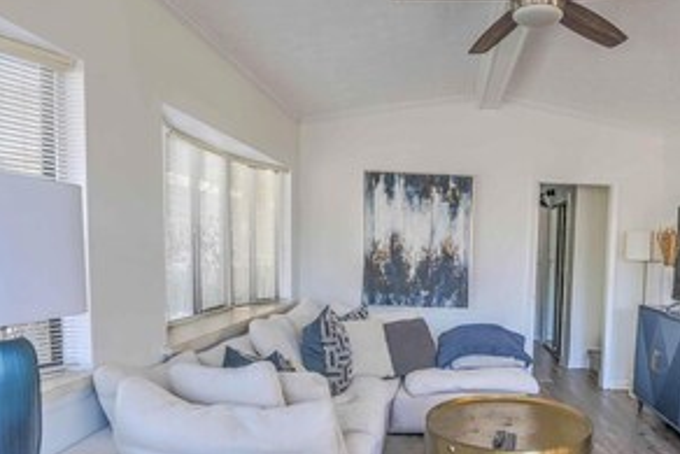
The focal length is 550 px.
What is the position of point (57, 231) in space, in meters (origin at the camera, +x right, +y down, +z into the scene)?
(-0.60, 0.03, 1.46)

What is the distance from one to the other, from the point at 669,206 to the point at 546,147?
4.38 feet

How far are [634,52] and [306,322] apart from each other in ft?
10.1

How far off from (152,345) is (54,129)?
1.04m

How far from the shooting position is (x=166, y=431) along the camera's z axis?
76.5 inches

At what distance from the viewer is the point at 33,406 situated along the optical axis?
4.99ft

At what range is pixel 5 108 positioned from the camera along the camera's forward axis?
2.33 meters

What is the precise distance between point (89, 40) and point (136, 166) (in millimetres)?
522

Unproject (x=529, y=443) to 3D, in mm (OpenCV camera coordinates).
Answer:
(884, 1011, 2326)

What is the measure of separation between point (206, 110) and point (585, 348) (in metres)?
4.48

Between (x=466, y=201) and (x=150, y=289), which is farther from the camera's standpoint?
(x=466, y=201)

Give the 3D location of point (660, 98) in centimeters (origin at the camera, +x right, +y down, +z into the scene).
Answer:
(261, -106, 413)

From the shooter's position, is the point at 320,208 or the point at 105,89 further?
the point at 320,208

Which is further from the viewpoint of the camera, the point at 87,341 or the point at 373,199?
the point at 373,199

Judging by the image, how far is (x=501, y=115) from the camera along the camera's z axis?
210 inches

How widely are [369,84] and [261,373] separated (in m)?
3.05

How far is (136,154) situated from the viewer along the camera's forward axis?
279cm

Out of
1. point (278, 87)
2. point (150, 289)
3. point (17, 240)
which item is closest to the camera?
point (17, 240)

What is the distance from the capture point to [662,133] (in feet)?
16.3

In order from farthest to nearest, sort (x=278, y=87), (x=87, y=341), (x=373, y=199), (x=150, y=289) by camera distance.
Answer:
1. (x=373, y=199)
2. (x=278, y=87)
3. (x=150, y=289)
4. (x=87, y=341)

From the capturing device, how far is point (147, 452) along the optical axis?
1988mm

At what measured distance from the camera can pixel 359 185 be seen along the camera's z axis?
550 centimetres

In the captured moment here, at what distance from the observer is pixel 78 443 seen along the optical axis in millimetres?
2249
